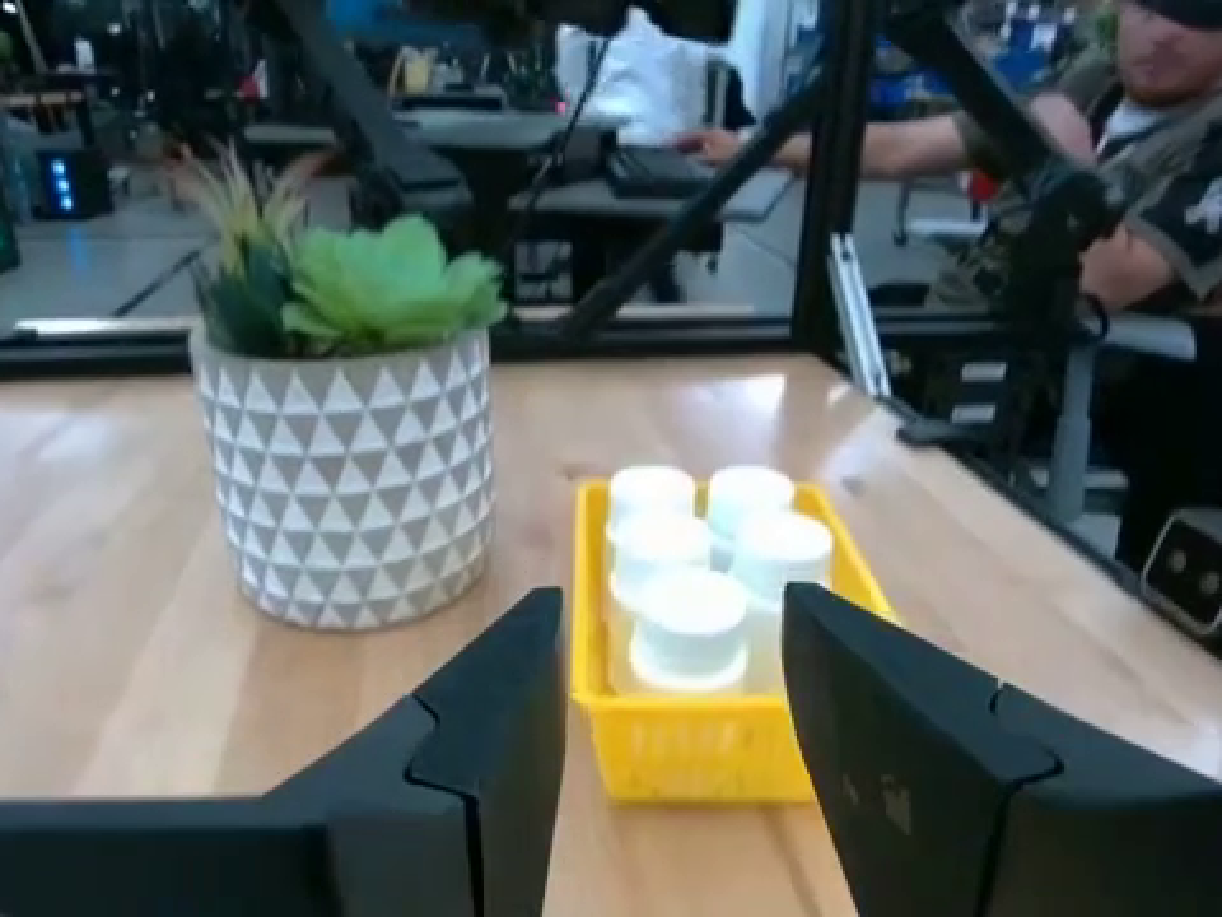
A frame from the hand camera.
### Width of the plant pot greater than 200 millimetres? Return a boolean.
false

### Distance, the white bottle seen at 691,648 to the yellow basket seen at 696,750 (millimetres)? A rough figure will do.
32 millimetres

